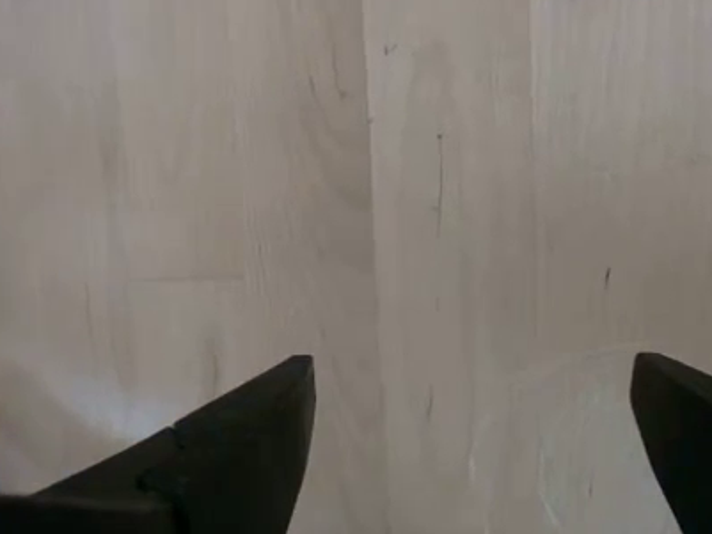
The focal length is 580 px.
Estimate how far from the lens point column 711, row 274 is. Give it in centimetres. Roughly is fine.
about 13 cm

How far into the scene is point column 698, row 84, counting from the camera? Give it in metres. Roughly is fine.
about 0.13 m

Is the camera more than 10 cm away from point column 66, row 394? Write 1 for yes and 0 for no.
1

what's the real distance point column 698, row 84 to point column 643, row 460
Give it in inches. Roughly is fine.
about 4 in

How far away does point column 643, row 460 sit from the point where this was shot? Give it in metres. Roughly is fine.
about 0.14 m

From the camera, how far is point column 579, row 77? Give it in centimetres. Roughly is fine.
about 14 cm

